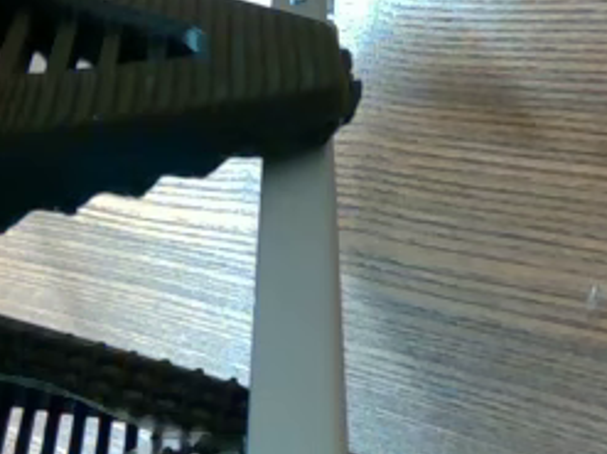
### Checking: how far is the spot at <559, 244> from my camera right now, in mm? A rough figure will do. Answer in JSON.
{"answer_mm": 186}

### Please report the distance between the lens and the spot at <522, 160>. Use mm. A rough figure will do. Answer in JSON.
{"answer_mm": 190}

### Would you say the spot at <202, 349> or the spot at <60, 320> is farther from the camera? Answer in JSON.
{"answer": "spot at <60, 320>"}

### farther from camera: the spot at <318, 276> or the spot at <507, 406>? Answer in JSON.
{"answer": "spot at <507, 406>"}

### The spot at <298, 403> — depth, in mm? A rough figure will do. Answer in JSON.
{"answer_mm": 65}

